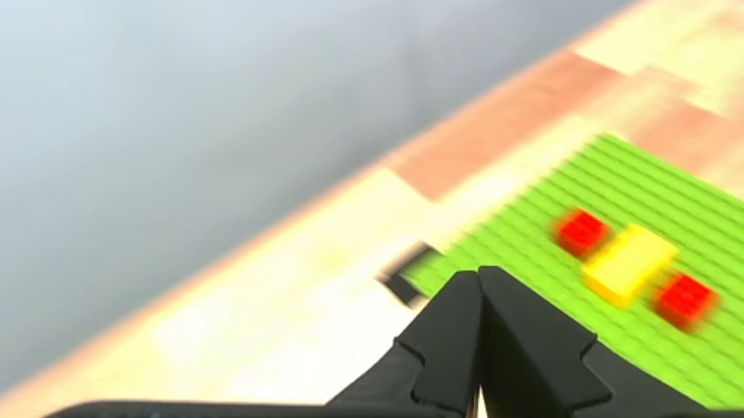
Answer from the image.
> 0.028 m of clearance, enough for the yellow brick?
No
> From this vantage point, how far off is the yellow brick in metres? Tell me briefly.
From where the picture was taken, the yellow brick is about 0.439 m away.
